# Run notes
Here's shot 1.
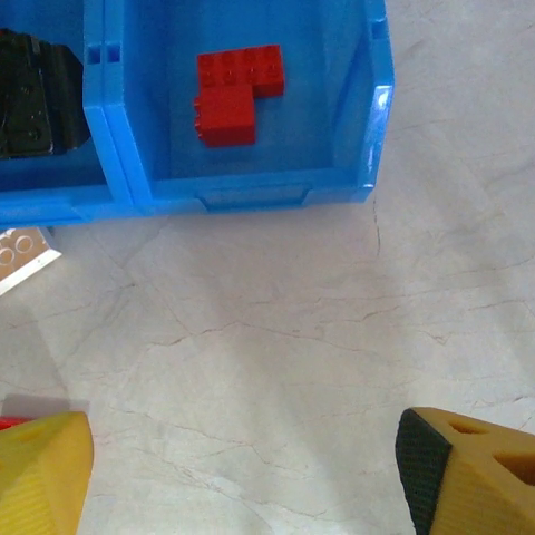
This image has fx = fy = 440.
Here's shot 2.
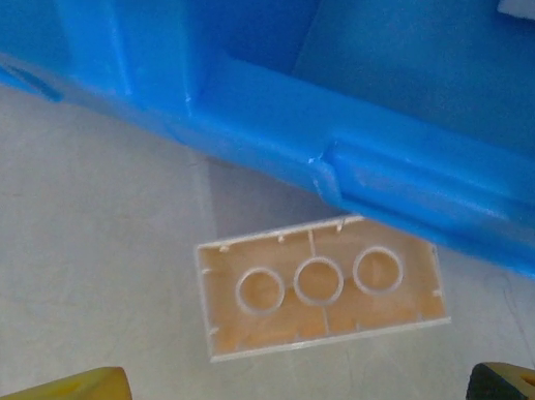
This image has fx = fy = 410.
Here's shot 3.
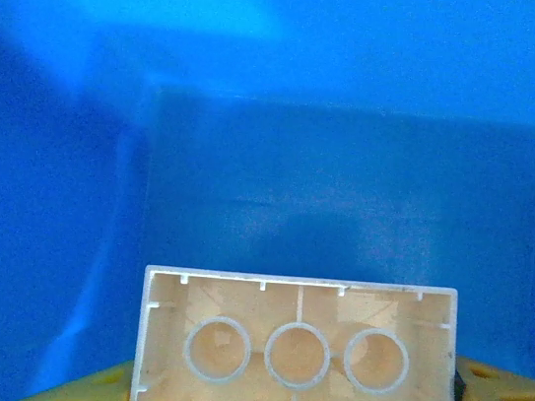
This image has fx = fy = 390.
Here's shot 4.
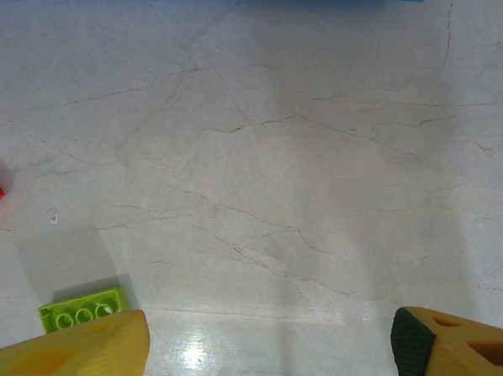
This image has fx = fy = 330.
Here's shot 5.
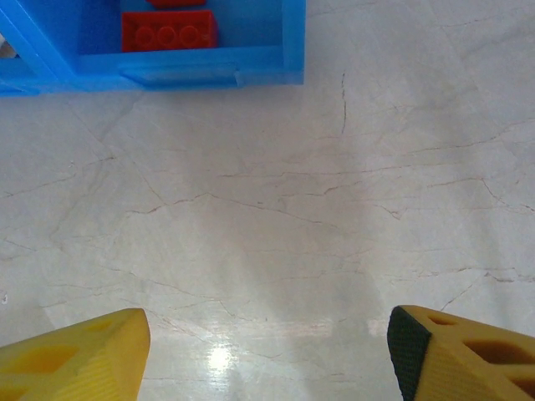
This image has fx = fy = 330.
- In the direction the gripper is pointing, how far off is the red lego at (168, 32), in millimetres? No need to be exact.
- Around 186 mm to go.
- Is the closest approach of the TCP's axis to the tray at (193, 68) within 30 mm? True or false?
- False.
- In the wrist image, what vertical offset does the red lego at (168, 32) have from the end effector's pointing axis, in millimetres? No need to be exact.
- It's 78 mm up.
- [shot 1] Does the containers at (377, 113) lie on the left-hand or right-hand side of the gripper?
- I'd say right.
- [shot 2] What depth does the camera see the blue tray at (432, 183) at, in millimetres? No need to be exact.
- 78 mm.
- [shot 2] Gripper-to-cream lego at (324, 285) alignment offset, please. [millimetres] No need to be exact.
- 7 mm to the right and 12 mm up in the gripper's frame.
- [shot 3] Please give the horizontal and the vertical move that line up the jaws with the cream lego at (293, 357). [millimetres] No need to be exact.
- Move the gripper 0 mm to the left and 19 mm up.
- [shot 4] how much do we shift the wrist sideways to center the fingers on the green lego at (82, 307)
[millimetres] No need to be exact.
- 143 mm to the left, roughly.
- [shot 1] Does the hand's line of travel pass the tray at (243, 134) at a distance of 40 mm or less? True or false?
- True.
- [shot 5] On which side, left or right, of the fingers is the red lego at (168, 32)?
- Pretty sure it's left.
